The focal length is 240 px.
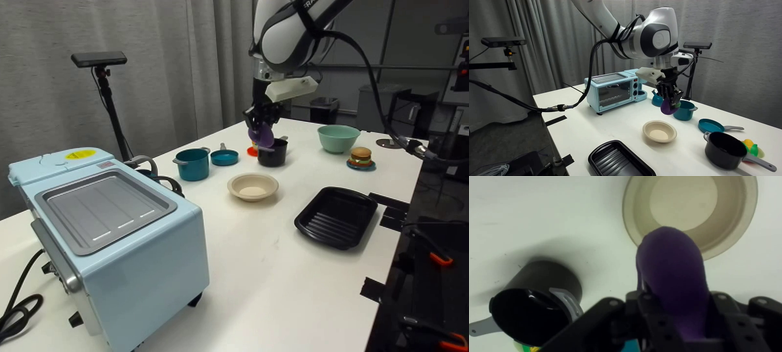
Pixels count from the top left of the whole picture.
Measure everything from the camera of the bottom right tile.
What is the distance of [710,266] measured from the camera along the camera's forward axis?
36.9 centimetres

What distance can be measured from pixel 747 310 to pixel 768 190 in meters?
0.248

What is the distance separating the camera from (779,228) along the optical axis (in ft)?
1.090

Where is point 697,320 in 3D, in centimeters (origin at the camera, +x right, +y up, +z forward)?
(4.1, -3.2, 13.5)

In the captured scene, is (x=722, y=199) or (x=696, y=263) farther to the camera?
(x=722, y=199)

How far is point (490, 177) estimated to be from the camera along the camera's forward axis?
0.310 meters

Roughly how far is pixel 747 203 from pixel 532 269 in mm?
296

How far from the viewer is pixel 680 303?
0.136 meters

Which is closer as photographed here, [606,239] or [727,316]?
[727,316]

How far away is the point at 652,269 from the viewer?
0.478ft

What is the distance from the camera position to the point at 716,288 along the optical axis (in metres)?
0.391

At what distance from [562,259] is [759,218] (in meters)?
0.291

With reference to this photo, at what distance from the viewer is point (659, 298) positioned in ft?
0.453

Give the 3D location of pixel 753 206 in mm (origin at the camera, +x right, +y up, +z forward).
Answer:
(149, 68, 277)

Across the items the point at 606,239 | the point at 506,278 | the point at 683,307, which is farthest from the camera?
the point at 506,278

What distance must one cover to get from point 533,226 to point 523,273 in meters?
0.069

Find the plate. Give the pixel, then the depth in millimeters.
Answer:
[683,199], 313 millimeters

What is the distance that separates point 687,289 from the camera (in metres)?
0.138

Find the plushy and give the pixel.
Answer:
(670,259)
